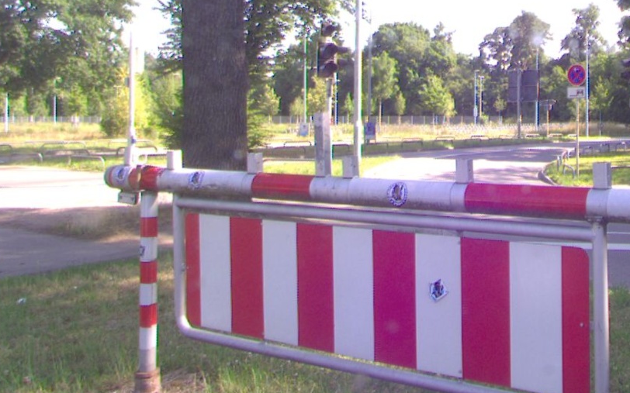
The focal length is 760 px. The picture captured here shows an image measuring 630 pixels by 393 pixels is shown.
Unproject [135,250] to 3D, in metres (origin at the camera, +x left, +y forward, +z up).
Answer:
(1.88, 8.99, -0.54)

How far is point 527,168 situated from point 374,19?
38.3 ft

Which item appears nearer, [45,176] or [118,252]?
[118,252]

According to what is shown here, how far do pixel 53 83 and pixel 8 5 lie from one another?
1288 centimetres

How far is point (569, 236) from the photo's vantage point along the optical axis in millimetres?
10327

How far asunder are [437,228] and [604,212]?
14.7 ft

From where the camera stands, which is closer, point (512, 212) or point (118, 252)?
point (118, 252)

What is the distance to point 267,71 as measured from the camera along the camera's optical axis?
3086 cm

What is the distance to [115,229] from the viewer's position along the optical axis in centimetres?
1007

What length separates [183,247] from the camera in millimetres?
8986

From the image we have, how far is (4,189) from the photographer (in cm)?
1831

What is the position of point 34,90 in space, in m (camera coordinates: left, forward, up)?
(17.25, 52.35, 6.63)

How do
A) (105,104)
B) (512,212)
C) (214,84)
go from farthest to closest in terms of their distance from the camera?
(105,104) → (512,212) → (214,84)

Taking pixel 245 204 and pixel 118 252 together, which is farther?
pixel 245 204

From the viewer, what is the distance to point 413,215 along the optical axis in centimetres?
1265

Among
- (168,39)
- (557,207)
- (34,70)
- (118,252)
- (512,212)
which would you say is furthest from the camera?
(34,70)

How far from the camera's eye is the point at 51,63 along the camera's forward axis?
51.6 m

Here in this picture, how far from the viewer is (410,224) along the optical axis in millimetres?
11321

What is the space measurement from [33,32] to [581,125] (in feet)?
158

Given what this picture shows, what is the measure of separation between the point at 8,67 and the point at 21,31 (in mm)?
2352

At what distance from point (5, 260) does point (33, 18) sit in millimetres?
46998

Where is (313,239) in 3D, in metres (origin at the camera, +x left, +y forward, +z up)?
(-0.02, 8.86, -0.45)

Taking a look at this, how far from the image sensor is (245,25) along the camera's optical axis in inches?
437
